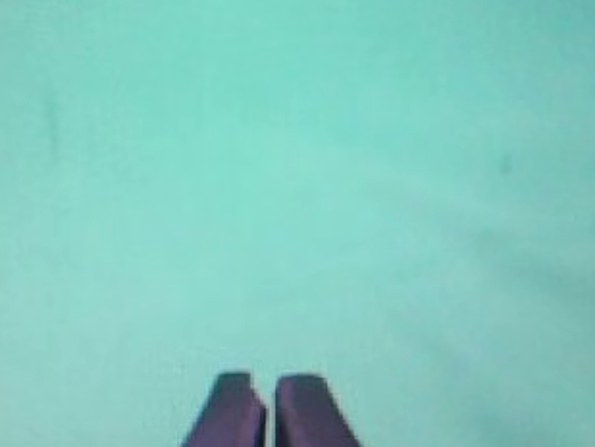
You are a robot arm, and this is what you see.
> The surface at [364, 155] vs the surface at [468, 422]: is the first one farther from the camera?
Yes.
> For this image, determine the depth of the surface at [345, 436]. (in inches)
3.9 inches.
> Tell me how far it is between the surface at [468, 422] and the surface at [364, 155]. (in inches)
5.2 inches.
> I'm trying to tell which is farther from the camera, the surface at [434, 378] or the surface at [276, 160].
The surface at [276, 160].
